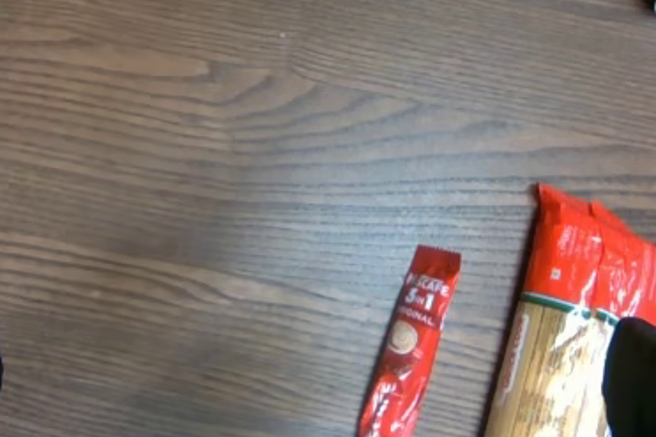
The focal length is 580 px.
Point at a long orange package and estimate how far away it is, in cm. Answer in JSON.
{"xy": [388, 421], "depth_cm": 30.5}
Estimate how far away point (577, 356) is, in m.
0.29
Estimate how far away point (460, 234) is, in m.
0.34
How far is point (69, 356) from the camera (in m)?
0.31
